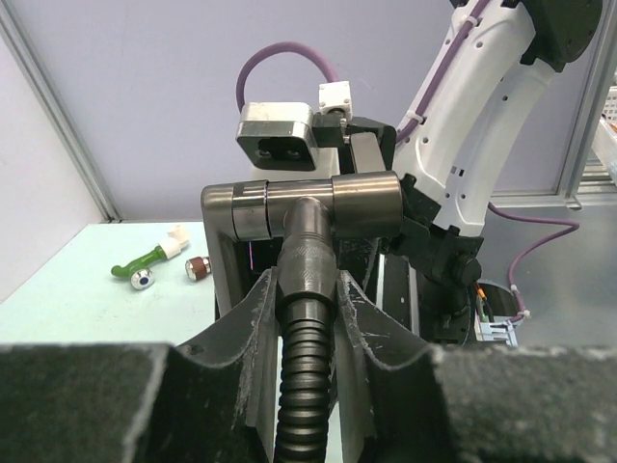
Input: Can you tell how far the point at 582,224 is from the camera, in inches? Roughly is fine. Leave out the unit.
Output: 25
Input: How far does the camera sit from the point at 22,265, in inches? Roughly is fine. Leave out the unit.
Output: 29
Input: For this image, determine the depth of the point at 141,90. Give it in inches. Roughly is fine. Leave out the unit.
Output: 30
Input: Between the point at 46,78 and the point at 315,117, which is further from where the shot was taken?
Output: point at 46,78
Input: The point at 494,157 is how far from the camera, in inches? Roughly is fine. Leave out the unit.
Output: 16
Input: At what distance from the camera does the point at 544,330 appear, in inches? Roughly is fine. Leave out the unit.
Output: 19
